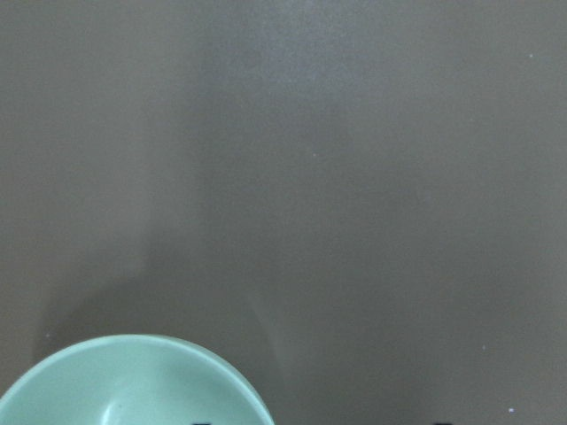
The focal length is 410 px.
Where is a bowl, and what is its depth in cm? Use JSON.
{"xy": [117, 380], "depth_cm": 20.4}
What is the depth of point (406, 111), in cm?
22.5
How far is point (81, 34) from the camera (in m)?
0.233
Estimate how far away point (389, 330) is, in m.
0.216
